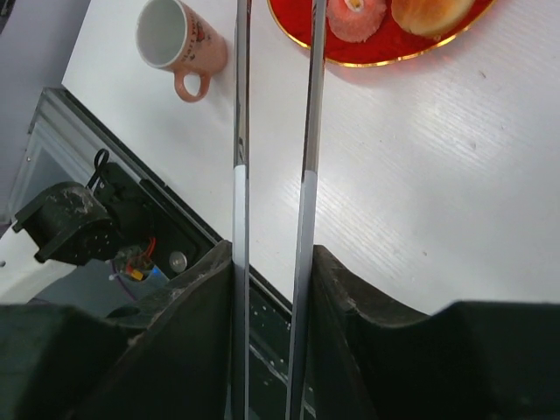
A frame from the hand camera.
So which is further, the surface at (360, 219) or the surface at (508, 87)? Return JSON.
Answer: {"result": "surface at (360, 219)"}
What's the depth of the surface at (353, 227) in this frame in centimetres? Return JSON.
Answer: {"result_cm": 36.3}
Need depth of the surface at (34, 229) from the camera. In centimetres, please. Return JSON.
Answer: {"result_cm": 36.0}
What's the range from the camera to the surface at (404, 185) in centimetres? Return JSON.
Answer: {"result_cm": 33.6}
